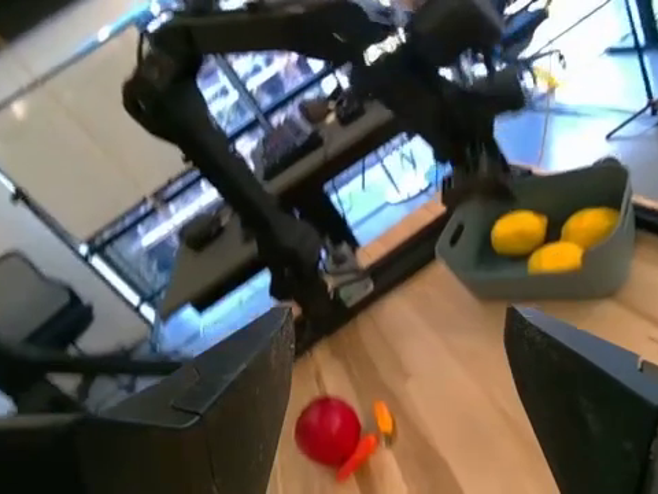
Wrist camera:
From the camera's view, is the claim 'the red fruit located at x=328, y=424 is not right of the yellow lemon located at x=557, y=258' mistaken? no
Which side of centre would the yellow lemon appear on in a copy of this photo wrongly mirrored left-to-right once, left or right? left
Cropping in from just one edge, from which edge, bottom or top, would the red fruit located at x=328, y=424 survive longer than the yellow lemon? top
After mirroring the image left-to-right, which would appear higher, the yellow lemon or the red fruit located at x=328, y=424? the yellow lemon
